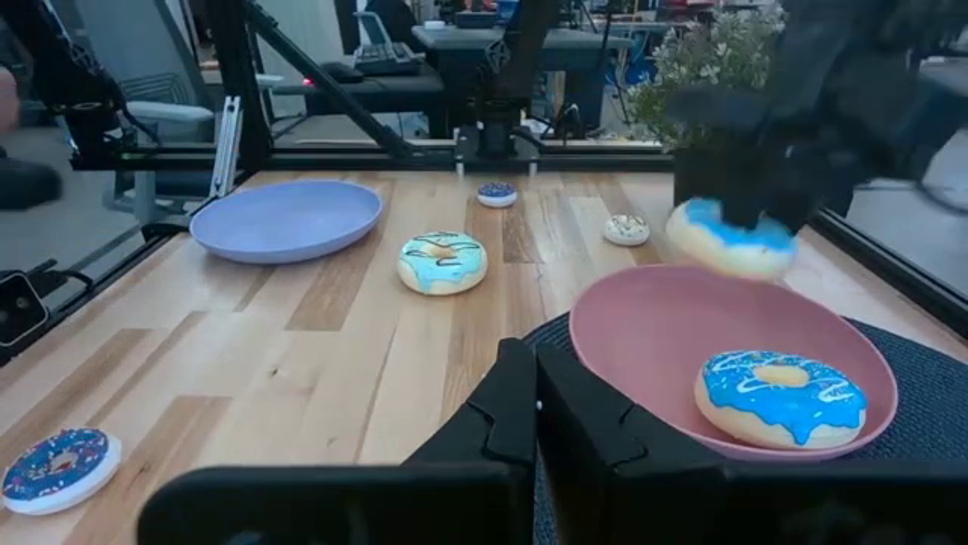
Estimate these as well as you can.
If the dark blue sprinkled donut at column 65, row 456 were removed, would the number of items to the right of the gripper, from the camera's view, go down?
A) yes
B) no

B

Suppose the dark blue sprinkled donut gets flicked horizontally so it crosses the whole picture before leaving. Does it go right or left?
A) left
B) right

B

